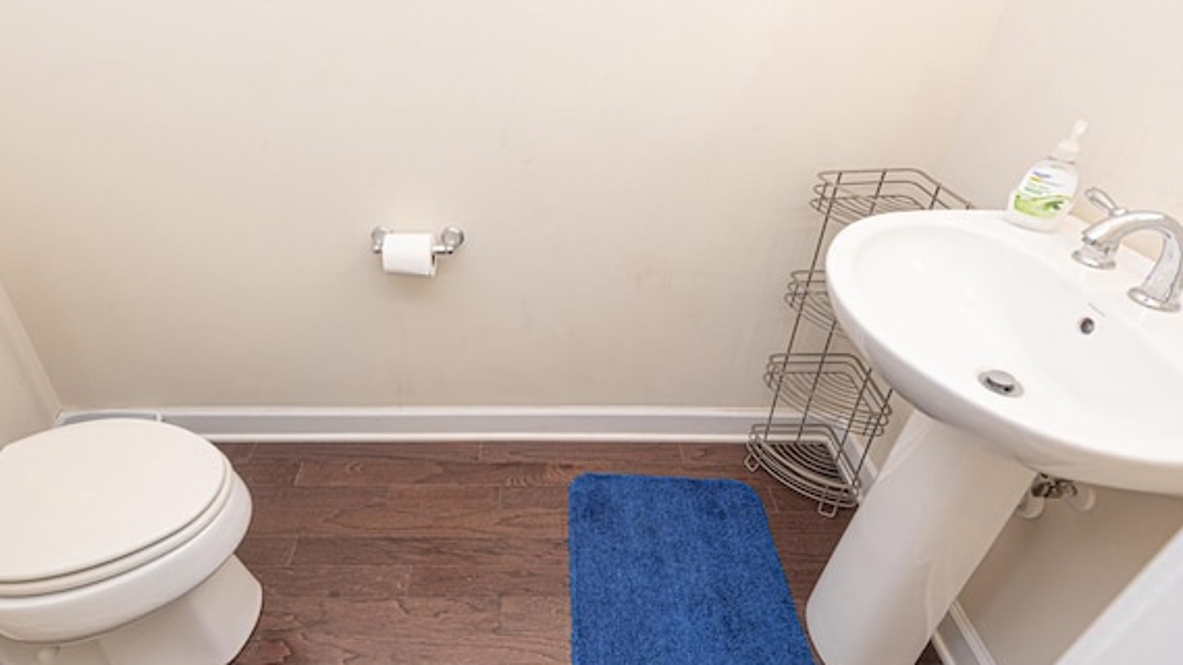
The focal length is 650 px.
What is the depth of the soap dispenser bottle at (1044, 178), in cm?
100.8
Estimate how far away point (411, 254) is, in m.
1.438
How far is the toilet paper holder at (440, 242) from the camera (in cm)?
146.9
